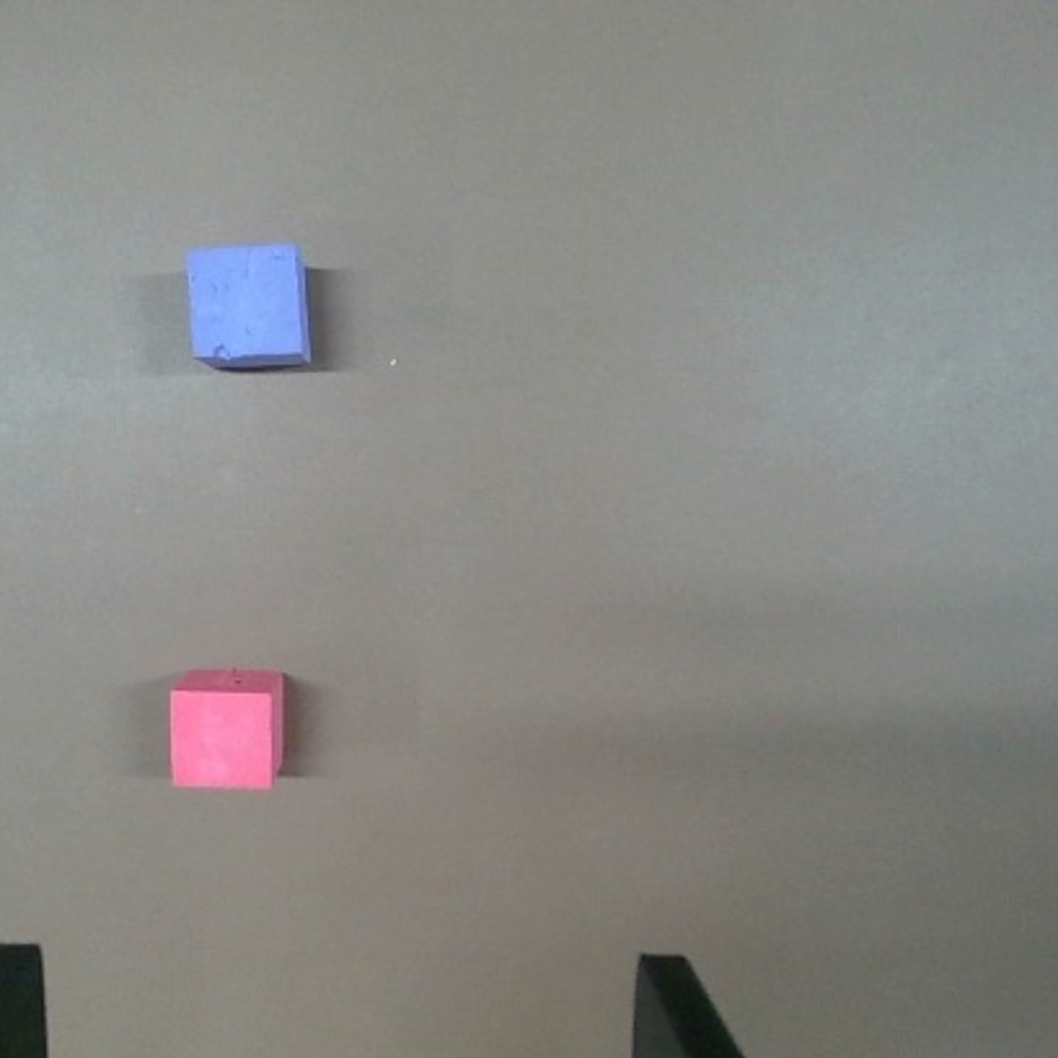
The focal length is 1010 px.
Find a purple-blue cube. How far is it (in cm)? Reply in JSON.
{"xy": [252, 311], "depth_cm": 55.2}
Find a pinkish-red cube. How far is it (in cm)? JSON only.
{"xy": [226, 730], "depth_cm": 59.3}
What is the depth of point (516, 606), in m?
0.639
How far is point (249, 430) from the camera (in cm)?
62.1
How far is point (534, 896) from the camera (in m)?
0.669
